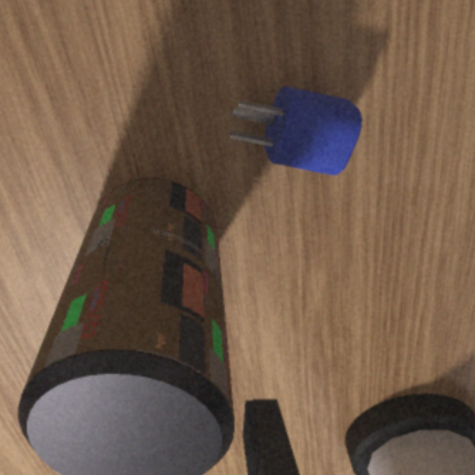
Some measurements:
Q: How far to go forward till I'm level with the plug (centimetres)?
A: 8.9 cm
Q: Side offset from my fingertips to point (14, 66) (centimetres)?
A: left by 5.1 cm
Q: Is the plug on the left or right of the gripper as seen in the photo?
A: right
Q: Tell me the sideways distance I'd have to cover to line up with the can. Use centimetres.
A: right by 1.0 cm
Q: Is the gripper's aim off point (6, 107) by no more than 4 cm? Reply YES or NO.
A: NO
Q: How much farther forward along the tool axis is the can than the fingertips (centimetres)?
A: 0.6 cm
